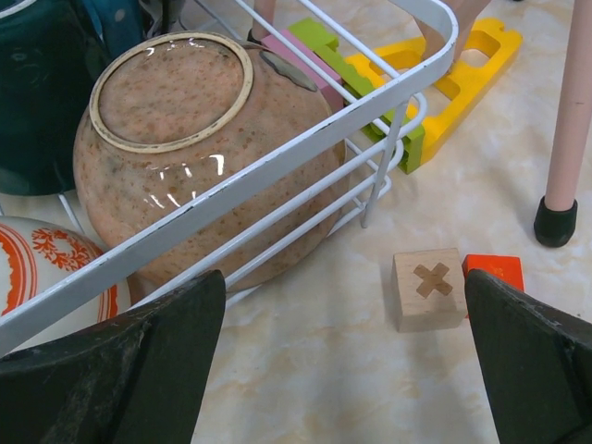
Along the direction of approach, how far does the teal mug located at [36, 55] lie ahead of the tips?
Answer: 8.0 centimetres
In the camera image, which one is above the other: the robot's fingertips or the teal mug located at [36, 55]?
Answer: The teal mug located at [36, 55]
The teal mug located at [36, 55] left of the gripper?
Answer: Yes
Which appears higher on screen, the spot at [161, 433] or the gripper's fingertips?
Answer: The gripper's fingertips
